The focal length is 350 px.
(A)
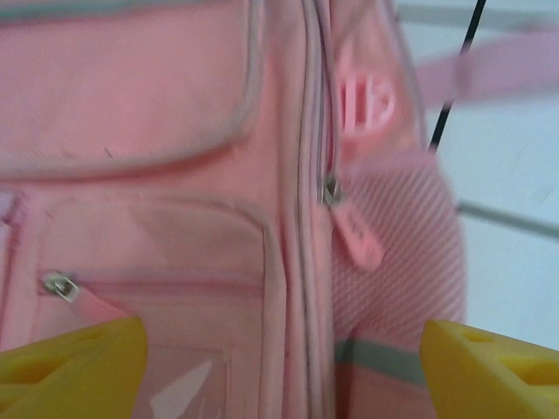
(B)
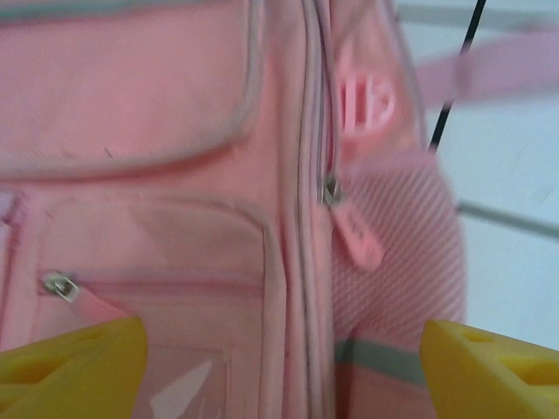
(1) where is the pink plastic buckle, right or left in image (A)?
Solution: right
